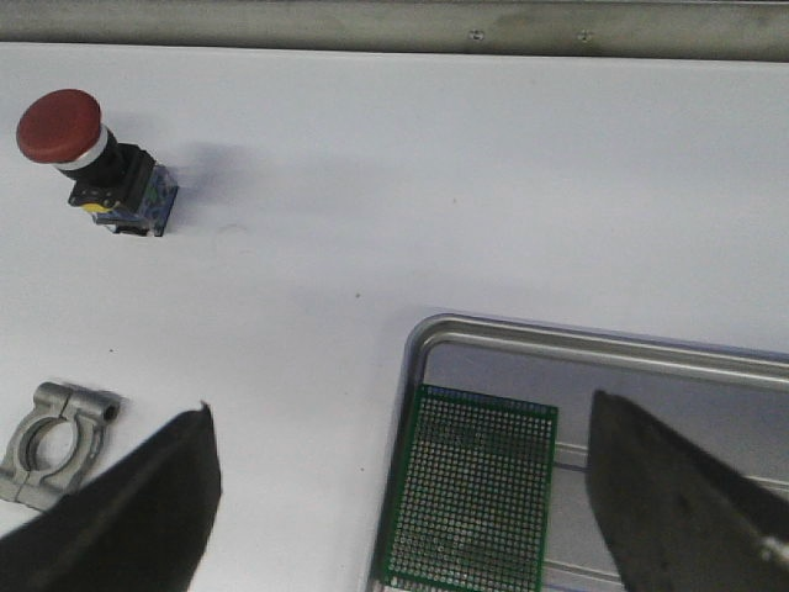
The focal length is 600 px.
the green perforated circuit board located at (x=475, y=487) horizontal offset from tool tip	3.1 centimetres right.
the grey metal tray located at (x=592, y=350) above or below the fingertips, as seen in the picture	Above.
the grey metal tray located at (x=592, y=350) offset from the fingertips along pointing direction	13.3 centimetres.
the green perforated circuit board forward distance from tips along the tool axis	10.1 centimetres.
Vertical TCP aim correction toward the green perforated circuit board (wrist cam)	Down.
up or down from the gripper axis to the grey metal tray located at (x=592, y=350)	Down.
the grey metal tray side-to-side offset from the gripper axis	8.4 centimetres right.
